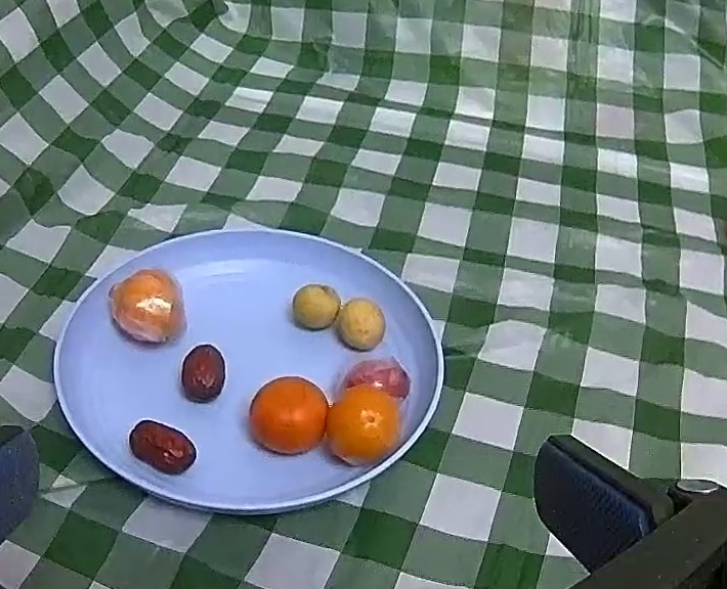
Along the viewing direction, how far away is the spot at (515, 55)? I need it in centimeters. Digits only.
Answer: 63.0
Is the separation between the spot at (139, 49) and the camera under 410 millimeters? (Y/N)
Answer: N
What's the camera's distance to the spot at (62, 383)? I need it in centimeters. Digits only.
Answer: 35.1
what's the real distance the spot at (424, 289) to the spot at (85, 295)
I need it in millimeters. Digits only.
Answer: 197
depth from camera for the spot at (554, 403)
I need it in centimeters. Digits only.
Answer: 39.9
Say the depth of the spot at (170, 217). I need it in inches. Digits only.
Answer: 19.3
